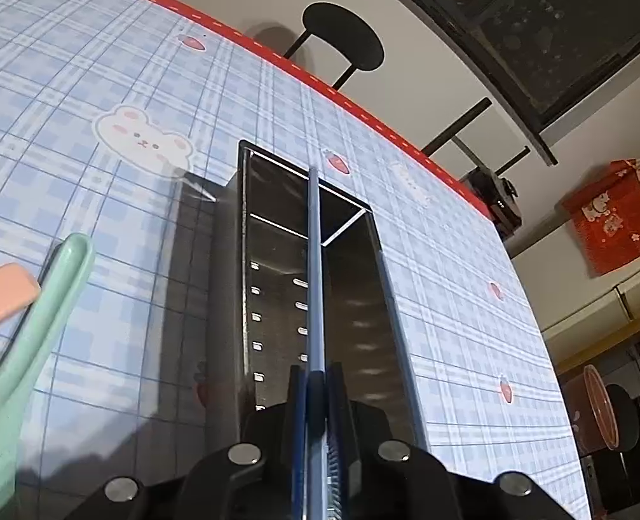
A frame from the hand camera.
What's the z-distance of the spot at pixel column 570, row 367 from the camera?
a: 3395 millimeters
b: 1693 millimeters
b: 1693 millimeters

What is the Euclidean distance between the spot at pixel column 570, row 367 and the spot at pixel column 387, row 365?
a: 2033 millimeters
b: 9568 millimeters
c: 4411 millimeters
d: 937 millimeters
a: 2033 millimeters

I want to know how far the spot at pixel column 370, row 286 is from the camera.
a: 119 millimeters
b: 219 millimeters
b: 219 millimeters

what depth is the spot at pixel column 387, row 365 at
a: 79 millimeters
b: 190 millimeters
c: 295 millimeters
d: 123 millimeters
b: 190 millimeters

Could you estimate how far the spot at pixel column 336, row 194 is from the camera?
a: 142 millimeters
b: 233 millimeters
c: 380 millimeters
b: 233 millimeters

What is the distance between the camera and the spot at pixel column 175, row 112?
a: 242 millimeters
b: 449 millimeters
a: 242 millimeters

